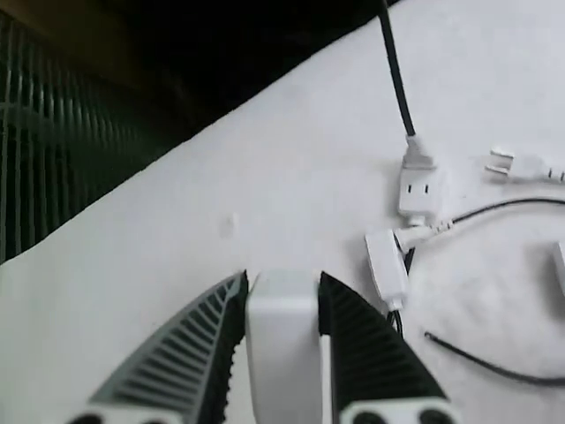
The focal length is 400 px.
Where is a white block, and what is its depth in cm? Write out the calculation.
Position in the image: (282, 345)
Opposite edges: (247, 347), (319, 346)
Apparent span = √((319 - 247)² + (347 - 346)²) = 72 px
True span ≈ 2.1 cm
Depth = focal length × true span / apparent span = 400 × 2.1 / 72 = 11.7 cm
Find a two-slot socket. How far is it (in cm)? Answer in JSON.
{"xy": [416, 191], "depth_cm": 28.6}
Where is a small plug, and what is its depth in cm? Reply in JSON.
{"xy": [504, 164], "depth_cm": 27.7}
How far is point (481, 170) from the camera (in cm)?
29.0
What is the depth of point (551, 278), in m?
0.252
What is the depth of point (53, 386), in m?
0.414
